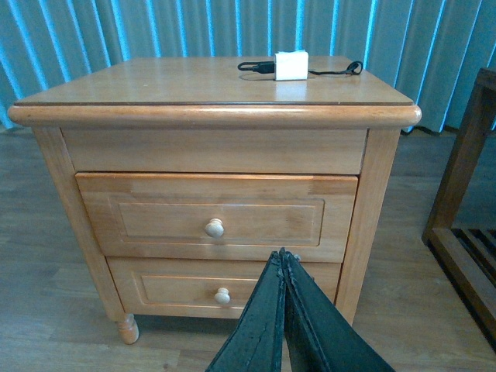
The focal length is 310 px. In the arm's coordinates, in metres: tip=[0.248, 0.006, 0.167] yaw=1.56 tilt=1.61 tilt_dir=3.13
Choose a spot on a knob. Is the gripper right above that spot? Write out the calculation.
Knob: pixel (214, 229)
Going straight down, the gripper lands: below the picture
Error right in the picture ≈ -0.061 m
Error up in the picture ≈ 0.265 m
Picture right, in the arm's axes = (cos(yaw), sin(yaw)) = (cos(1.56), sin(1.56)) = (0.011, 1.000)
Picture up, in the arm's axes = (-sin(yaw), cos(yaw)) = (-1.000, 0.011)
Move = error right · picture right + error up · picture up = -0.061 · (0.011, 1.000) + 0.265 · (-1.000, 0.011) = (-0.266, -0.058) m
New position = tip + move = (0.248, 0.006) + (-0.266, -0.058) = (-0.018, -0.052) m
Length of the move = √((-0.266)² + (-0.058)²) = 0.272 m
Lined up (within 0.02 m)? 0.272 ≥ 0.02, so no
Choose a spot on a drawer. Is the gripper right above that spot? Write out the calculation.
Drawer: pixel (147, 215)
Going straight down, the gripper lands: below the picture
Error right in the picture ≈ -0.157 m
Error up in the picture ≈ 0.290 m
Picture right, in the arm's axes = (cos(yaw), sin(yaw)) = (cos(1.56), sin(1.56)) = (0.011, 1.000)
Picture up, in the arm's axes = (-sin(yaw), cos(yaw)) = (-1.000, 0.011)
Move = error right · picture right + error up · picture up = -0.157 · (0.011, 1.000) + 0.290 · (-1.000, 0.011) = (-0.292, -0.154) m
New position = tip + move = (0.248, 0.006) + (-0.292, -0.154) = (-0.044, -0.148) m
Length of the move = √((-0.292)² + (-0.154)²) = 0.330 m
Lined up (within 0.02 m)? 0.330 ≥ 0.02, so no
